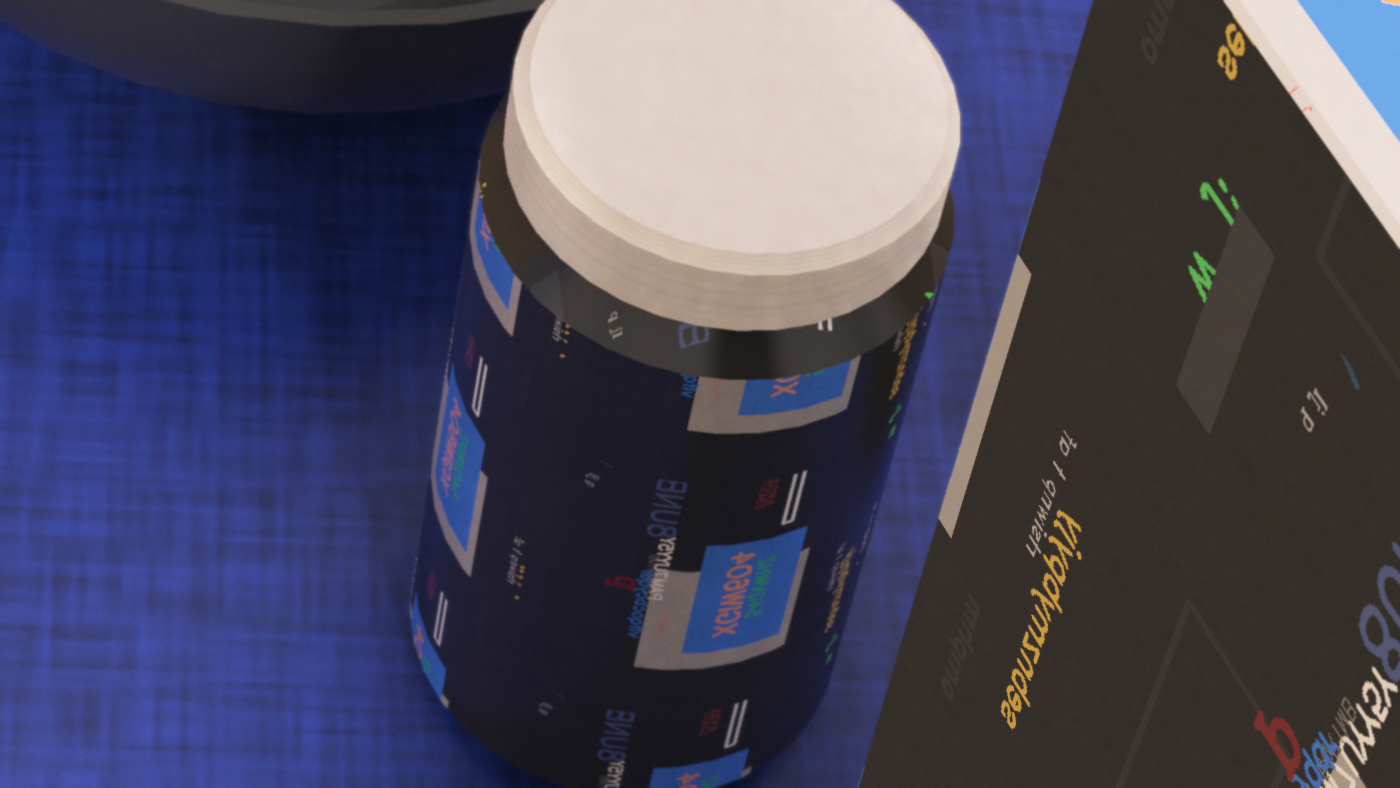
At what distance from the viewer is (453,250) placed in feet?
2.47

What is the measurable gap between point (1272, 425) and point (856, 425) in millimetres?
225

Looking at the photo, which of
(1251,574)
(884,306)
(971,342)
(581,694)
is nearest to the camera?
(1251,574)

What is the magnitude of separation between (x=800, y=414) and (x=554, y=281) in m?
0.04

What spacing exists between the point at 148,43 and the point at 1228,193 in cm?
32.8

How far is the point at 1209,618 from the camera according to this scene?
0.43 metres

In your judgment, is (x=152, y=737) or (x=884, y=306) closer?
(x=884, y=306)

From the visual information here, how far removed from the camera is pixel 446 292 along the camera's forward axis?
74.7 centimetres

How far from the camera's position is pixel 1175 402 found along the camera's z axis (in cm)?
42.2

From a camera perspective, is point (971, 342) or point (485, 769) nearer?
point (485, 769)

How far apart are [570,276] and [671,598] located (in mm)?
57

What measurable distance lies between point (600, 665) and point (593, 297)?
0.07 m

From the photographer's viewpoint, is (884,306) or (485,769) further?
(485,769)

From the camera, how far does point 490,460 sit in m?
0.64

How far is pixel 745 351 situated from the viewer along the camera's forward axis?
610mm

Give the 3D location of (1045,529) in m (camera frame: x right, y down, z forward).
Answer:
(0.033, 0.013, 0.453)

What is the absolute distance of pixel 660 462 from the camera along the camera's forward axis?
2.047 ft

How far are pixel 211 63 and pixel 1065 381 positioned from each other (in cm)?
29.0

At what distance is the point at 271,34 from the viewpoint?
0.70m

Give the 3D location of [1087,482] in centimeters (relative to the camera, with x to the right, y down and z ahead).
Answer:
(3.6, 0.8, 44.2)

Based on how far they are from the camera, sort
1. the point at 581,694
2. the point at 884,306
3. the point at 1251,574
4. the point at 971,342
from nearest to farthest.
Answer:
the point at 1251,574
the point at 884,306
the point at 581,694
the point at 971,342

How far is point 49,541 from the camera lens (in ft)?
2.32

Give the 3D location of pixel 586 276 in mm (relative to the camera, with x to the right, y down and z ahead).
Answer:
(-14, -15, 608)
